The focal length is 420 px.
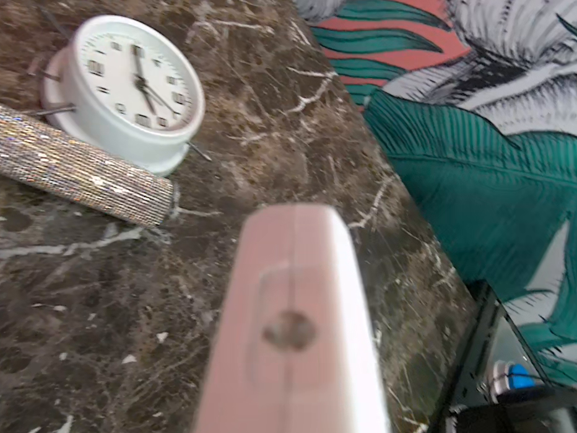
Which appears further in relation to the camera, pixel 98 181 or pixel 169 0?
pixel 169 0

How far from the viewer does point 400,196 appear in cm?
63.5

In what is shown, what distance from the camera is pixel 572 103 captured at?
22.24 inches

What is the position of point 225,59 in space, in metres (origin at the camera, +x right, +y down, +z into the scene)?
(-0.071, -0.169, 0.499)

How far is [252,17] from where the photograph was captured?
1.878ft

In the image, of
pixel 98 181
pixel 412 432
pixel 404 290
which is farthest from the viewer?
pixel 404 290

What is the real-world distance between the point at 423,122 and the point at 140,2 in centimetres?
44.8

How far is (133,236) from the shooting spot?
0.329 metres

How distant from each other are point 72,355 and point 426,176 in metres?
0.600

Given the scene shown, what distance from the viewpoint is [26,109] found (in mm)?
319

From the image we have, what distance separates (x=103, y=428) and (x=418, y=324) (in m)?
0.391

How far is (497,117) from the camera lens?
2.042 ft

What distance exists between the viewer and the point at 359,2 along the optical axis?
2.258 feet

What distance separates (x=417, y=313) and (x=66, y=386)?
0.417 meters

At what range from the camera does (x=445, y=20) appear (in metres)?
0.623

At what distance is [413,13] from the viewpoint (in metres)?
0.645

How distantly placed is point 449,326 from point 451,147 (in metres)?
0.270

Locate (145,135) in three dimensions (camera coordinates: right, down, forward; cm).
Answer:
(-10.3, -5.4, 31.2)

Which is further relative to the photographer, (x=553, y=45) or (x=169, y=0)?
(x=553, y=45)

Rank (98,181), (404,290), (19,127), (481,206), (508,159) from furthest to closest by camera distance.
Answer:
1. (481,206)
2. (508,159)
3. (404,290)
4. (98,181)
5. (19,127)

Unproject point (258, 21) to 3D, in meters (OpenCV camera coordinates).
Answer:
(-0.039, -0.241, 0.577)

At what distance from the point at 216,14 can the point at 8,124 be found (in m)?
0.321

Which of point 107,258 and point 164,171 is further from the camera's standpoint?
point 164,171
